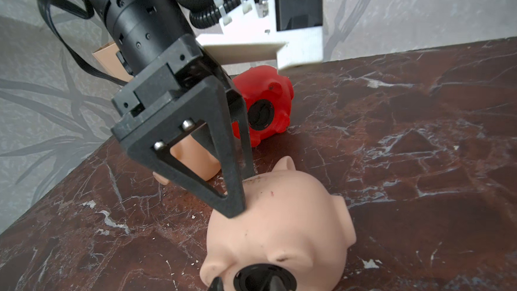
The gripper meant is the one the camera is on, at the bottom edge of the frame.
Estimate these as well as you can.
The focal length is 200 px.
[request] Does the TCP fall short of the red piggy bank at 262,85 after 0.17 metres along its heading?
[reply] yes
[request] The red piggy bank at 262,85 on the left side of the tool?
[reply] no
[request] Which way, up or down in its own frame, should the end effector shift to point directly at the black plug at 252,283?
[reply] down
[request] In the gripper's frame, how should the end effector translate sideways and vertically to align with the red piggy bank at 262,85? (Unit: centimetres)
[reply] 2.2 centimetres right, 6.5 centimetres up
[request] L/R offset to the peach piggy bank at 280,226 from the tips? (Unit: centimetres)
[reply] 2.1 centimetres right
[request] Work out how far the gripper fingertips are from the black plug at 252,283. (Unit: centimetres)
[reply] around 3.9 centimetres
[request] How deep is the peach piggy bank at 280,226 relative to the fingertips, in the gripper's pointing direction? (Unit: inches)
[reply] around 1.3 inches
